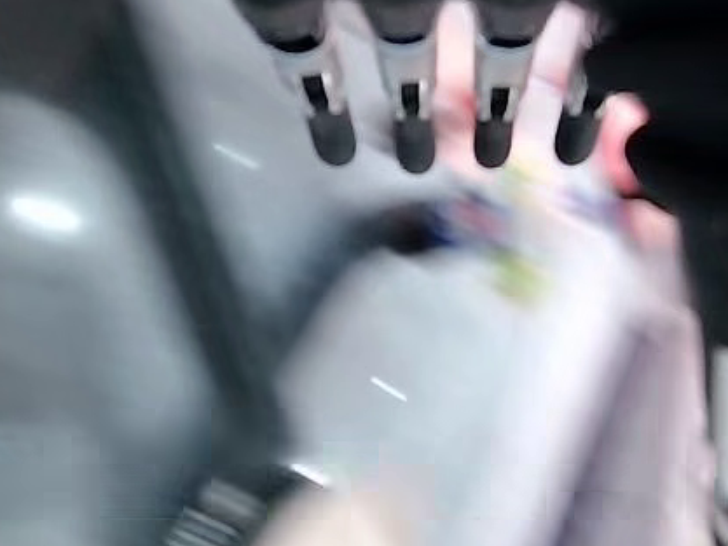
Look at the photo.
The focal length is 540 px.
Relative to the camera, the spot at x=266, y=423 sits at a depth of 0.451 meters.
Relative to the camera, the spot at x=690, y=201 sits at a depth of 0.057 meters.
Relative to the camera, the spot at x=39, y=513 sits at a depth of 0.338 meters.
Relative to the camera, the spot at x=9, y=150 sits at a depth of 0.361 meters.
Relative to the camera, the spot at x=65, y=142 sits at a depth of 0.384 meters.
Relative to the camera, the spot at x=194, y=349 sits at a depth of 0.419 meters.
